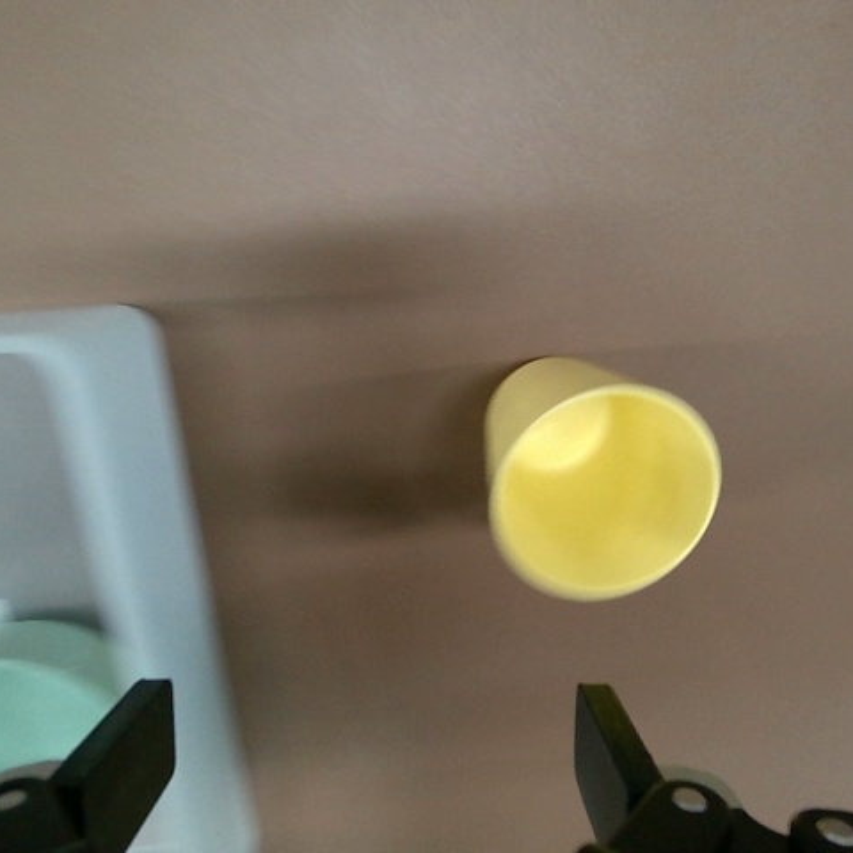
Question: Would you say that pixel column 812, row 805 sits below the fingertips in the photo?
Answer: Yes.

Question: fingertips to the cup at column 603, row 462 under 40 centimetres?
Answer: Yes.

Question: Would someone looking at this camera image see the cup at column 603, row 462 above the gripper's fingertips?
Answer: Yes.

